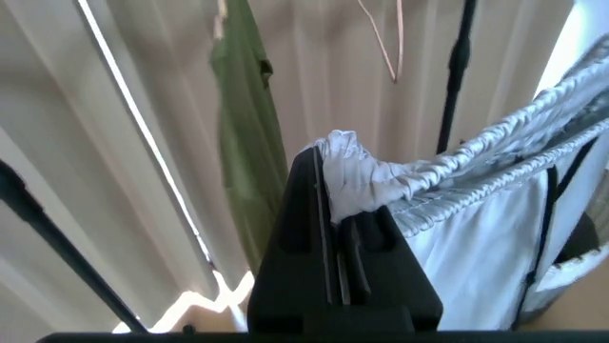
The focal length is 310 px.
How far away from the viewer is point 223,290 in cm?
108.1

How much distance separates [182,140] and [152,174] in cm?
11.4

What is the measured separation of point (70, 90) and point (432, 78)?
0.893 meters

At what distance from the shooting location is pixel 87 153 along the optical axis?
0.662m

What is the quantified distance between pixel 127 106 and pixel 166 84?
0.093m

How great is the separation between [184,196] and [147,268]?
26.5cm

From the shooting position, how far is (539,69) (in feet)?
3.395

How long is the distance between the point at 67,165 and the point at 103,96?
175mm

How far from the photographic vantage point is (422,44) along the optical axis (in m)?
0.832

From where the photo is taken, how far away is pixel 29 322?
855 millimetres

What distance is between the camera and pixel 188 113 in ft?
2.274

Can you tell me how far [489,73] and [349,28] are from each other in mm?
570

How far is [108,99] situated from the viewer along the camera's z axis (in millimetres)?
618

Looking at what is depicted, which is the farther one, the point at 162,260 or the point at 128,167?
the point at 162,260

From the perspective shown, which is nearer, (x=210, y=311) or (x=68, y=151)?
(x=68, y=151)

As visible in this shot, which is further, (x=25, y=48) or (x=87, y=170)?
(x=87, y=170)

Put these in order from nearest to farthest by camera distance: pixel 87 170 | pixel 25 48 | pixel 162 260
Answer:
1. pixel 25 48
2. pixel 87 170
3. pixel 162 260

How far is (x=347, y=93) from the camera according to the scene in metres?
0.839

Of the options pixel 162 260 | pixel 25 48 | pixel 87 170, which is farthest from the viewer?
pixel 162 260

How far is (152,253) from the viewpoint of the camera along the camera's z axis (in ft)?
2.883

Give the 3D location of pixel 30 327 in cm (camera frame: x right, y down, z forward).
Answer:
(-75.6, 43.5, 86.6)

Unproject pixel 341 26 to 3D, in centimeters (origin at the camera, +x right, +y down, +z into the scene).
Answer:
(9.1, -33.5, 71.6)

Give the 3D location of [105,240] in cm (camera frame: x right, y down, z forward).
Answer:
(-50.0, 17.5, 78.7)
